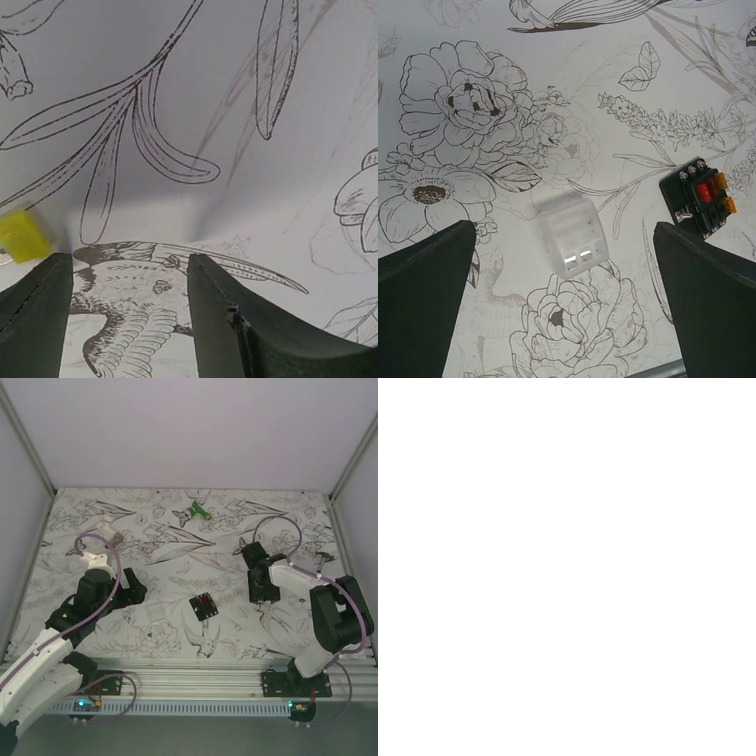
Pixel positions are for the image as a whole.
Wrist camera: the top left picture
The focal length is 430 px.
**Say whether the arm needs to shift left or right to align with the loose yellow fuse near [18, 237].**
left

